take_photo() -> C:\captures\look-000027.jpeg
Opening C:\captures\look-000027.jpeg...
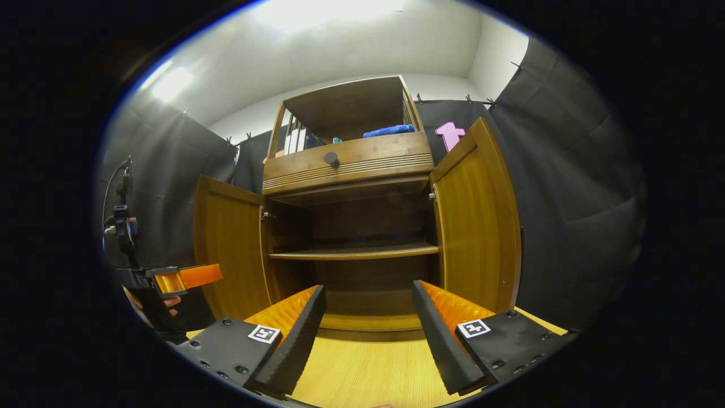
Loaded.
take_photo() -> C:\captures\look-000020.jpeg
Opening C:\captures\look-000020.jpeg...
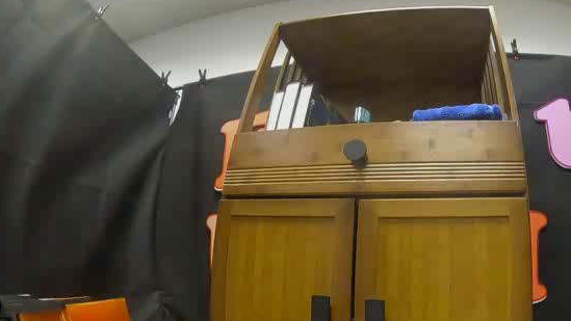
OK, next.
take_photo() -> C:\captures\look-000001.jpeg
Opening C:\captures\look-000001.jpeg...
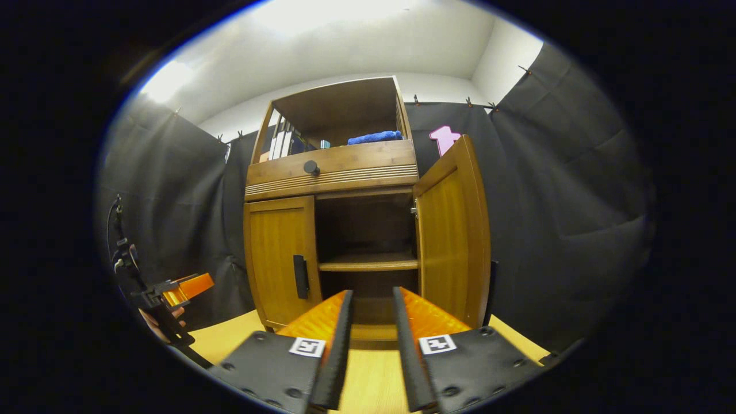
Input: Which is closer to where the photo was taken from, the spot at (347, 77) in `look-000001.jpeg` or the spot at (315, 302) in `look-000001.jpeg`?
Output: the spot at (315, 302) in `look-000001.jpeg`
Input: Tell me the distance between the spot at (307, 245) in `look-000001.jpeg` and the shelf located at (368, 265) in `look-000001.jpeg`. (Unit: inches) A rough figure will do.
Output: 7 inches
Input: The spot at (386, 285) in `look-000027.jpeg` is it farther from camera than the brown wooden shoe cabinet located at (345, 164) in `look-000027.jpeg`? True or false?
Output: true
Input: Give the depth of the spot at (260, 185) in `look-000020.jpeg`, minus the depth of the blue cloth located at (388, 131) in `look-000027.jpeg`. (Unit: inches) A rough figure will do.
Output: 3 inches
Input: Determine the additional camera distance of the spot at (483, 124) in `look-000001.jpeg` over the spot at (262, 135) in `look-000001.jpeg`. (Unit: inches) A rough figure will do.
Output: 12 inches
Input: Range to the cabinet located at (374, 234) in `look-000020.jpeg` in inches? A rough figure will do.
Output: 20 inches
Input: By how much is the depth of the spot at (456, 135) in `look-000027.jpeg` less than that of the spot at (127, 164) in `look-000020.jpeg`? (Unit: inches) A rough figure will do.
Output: 13 inches
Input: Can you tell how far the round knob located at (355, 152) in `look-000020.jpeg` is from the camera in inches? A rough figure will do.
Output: 22 inches
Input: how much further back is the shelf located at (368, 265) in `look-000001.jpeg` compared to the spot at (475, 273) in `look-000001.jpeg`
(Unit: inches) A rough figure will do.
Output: 13 inches
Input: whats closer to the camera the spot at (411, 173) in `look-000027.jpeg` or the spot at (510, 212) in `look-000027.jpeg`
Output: the spot at (510, 212) in `look-000027.jpeg`
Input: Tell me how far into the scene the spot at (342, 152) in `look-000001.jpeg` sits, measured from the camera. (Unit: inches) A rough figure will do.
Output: 21 inches
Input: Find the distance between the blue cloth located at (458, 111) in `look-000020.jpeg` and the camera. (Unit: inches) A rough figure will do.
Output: 23 inches
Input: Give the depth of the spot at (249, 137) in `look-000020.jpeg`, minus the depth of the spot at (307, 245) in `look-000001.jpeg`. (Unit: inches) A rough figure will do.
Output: 9 inches
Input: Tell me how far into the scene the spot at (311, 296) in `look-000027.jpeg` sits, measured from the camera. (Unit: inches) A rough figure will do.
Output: 5 inches
